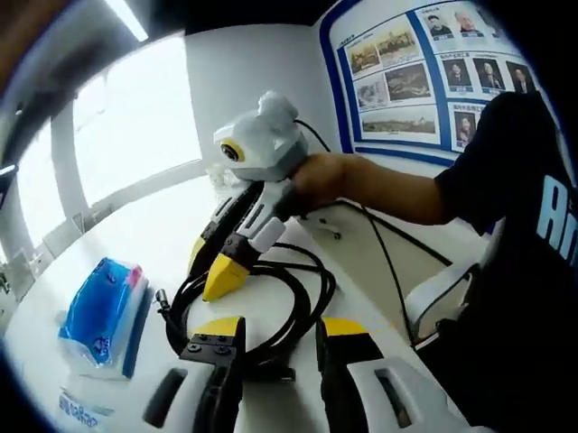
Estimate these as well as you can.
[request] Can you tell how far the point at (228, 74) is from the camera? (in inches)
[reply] 58.3 in
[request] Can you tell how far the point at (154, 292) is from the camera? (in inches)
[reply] 7.1 in
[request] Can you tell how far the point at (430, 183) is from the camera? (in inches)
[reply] 9.1 in
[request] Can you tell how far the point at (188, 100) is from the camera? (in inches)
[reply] 59.6 in
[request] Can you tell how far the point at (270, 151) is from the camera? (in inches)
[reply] 6.4 in
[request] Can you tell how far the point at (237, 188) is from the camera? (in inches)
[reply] 8.7 in
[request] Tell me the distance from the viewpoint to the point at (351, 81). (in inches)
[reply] 53.6 in
